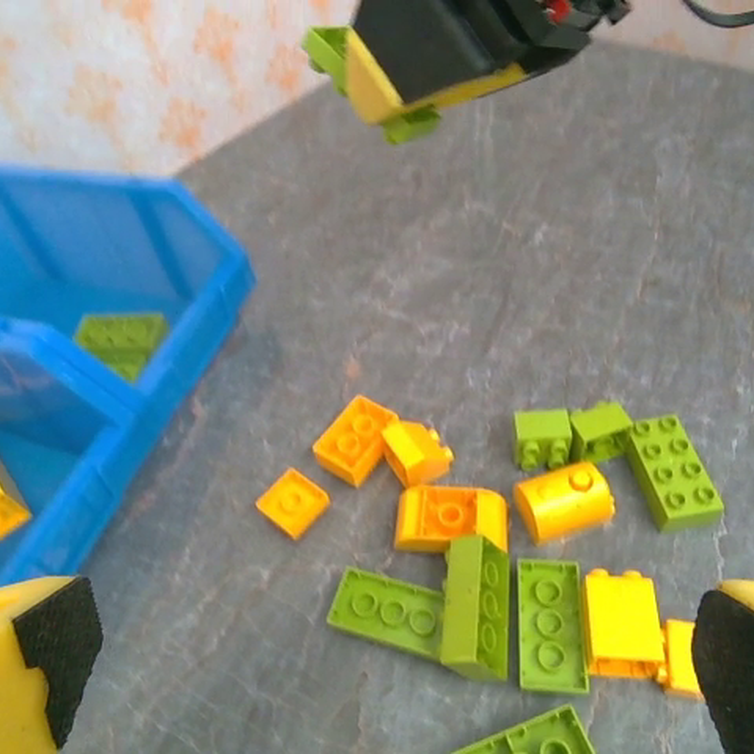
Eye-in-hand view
1. From the viewpoint of someone looking back toward the camera, is the small orange brick seen at x=296, y=501 right of the lime green brick seen at x=684, y=498?
yes
2. Suppose the small orange brick seen at x=296, y=501 stays put and the lime green brick seen at x=684, y=498 is blown toward it. Would the lime green brick seen at x=684, y=498 drift to the right in the photo?
no
